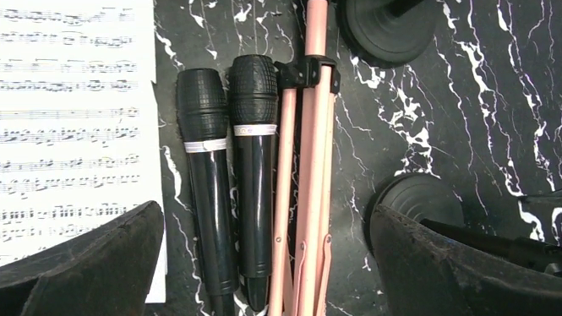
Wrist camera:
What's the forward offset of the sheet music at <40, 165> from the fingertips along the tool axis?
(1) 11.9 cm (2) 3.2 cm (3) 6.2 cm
1
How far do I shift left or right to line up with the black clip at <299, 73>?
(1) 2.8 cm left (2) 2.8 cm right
2
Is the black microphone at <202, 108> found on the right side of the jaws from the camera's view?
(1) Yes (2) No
2
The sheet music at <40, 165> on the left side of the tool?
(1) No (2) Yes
2
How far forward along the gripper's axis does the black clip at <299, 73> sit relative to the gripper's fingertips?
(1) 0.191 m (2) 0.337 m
1
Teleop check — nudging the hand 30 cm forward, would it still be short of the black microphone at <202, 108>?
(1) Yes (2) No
2
